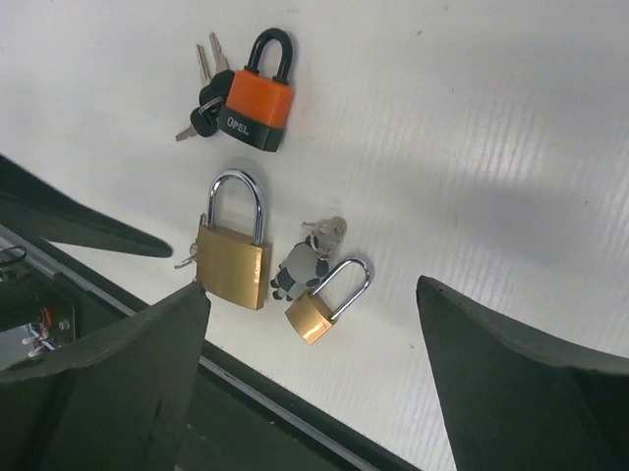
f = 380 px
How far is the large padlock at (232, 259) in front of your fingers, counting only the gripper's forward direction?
The large padlock at (232, 259): 8.9 cm.
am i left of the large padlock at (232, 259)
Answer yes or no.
No.
